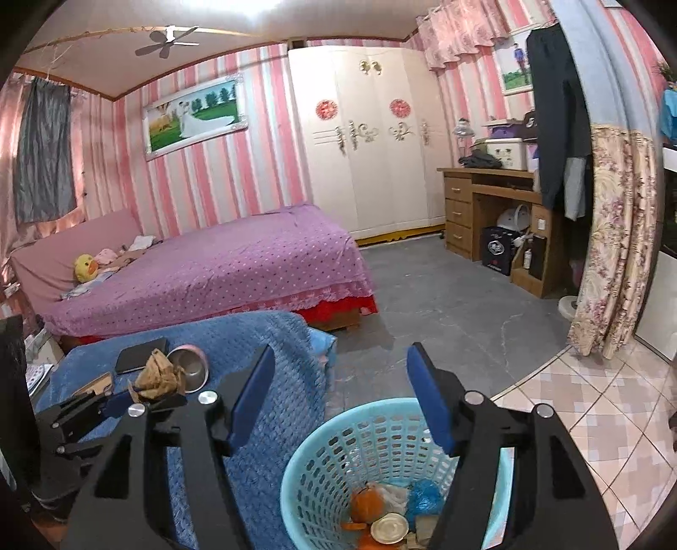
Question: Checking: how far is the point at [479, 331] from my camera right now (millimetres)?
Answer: 1138

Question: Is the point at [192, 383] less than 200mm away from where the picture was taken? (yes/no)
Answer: No

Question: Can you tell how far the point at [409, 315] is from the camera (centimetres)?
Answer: 139.1

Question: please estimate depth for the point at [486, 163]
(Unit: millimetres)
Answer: 1582

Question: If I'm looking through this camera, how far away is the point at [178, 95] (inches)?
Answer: 82.1

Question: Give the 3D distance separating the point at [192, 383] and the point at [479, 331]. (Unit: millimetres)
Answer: 1220

